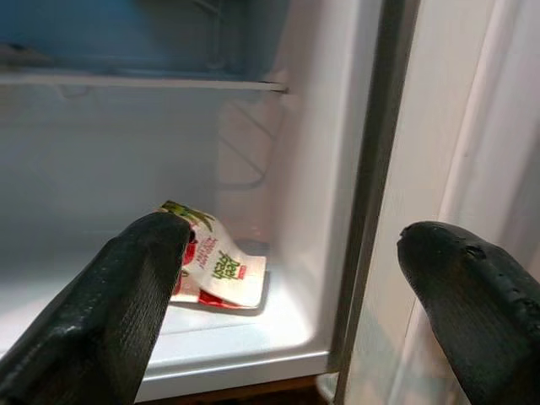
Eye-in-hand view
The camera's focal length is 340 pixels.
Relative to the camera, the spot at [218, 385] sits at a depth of 23.6 cm.
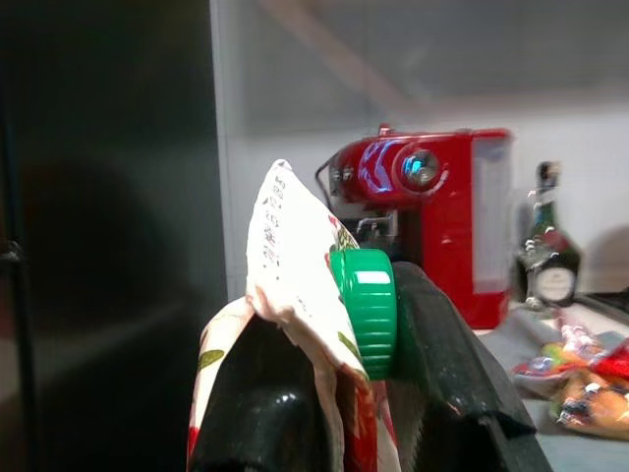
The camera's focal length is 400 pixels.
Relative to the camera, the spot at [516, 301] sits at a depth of 63.4 cm.
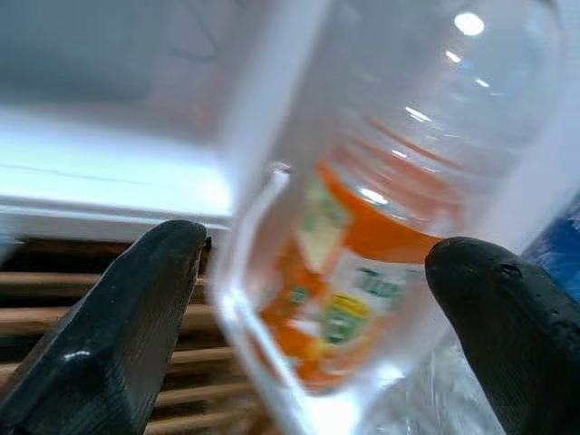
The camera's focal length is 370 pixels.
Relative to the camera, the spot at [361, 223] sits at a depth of 13.5 cm.
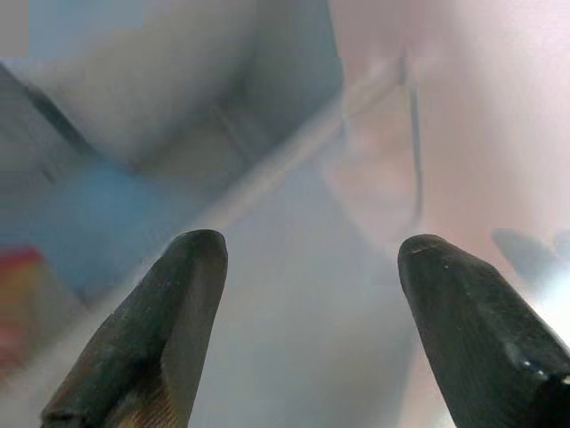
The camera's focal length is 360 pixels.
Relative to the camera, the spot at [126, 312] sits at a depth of 6.4 cm.
